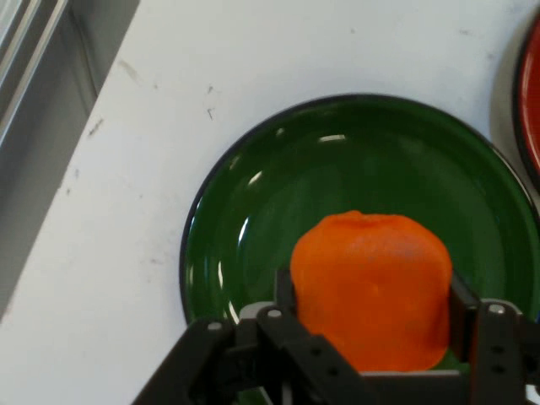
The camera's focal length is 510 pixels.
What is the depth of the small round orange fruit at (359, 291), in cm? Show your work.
Real size ≈ 4.9 cm
Edge pixels: (294, 291), (449, 291)
Apparent size = 449 − 294 = 155 px
Depth = focal length × real size / apparent size = 510 × 4.9 / 155 = 16.1 cm
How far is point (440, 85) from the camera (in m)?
0.351
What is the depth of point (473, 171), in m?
0.323
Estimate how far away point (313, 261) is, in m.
0.169
